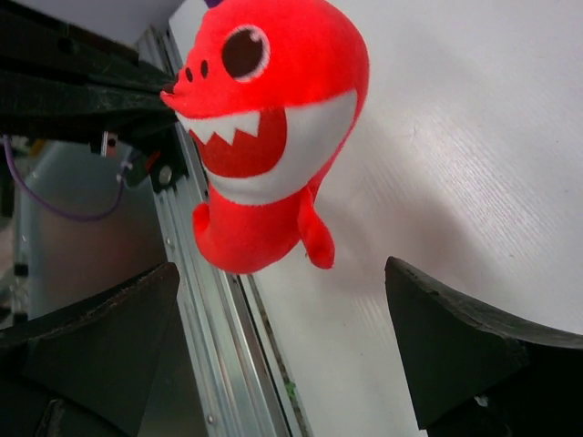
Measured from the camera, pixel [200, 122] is 16.1 centimetres away.
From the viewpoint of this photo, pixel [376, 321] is 32.1 centimetres away.
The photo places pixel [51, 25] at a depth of 20.0 centimetres.
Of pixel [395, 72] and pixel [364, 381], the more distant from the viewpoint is pixel [395, 72].
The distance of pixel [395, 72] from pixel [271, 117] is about 27.1 centimetres.
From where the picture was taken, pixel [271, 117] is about 14.7 centimetres away.
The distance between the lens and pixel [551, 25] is 29.3 centimetres.
